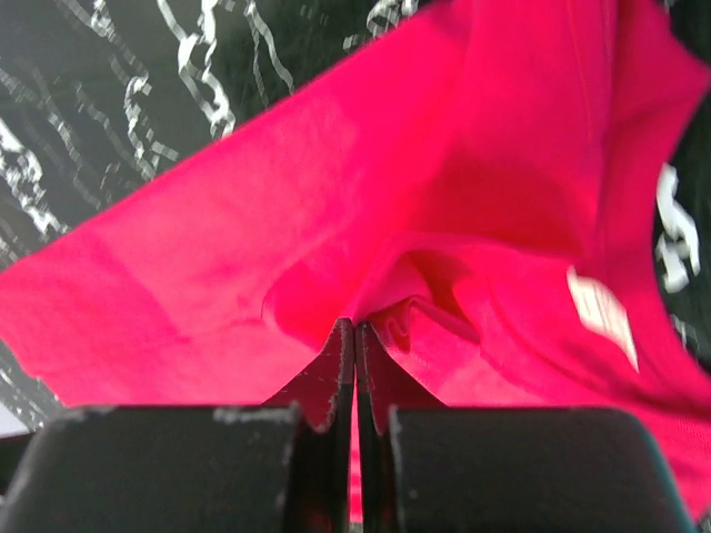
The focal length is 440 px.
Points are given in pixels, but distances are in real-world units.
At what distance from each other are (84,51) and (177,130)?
0.065m

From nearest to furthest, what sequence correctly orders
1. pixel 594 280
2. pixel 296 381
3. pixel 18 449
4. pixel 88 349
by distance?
pixel 296 381, pixel 594 280, pixel 18 449, pixel 88 349

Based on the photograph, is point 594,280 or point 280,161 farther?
point 280,161

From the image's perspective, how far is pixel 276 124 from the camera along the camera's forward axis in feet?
0.676

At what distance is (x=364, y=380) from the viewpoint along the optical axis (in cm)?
9.3

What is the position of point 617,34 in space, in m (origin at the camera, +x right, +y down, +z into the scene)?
(0.082, -0.075, 0.137)

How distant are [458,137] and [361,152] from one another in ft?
0.146

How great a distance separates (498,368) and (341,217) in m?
0.115

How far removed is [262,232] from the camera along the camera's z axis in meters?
0.244

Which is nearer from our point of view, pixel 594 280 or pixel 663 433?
pixel 594 280

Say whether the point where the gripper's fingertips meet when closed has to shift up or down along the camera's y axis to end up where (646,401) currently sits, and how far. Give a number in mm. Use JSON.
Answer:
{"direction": "down", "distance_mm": 42}

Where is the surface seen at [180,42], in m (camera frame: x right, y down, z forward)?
(-0.086, -0.110, 0.206)

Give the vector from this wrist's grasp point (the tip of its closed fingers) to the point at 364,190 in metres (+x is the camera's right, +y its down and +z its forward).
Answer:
(0.004, -0.057, 0.055)

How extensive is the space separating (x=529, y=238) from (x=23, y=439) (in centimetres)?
42.4

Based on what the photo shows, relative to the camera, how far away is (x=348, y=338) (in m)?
0.123

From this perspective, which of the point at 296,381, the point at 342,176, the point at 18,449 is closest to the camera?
the point at 296,381

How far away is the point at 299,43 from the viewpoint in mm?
183

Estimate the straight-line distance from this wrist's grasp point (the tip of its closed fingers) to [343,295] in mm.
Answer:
98

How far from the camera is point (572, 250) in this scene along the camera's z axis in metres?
0.181

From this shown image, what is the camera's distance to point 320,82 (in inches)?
7.37

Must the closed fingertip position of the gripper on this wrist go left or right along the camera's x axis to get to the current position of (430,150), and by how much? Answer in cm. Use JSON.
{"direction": "right", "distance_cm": 3.1}

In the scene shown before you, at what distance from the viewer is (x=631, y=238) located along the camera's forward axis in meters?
0.170

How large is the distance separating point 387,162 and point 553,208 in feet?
0.239

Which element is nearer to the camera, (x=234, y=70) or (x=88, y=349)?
(x=234, y=70)

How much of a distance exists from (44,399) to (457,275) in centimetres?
63.1

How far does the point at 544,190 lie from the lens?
173mm

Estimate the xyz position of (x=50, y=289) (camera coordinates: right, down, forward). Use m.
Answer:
(-0.285, 0.016, 0.396)
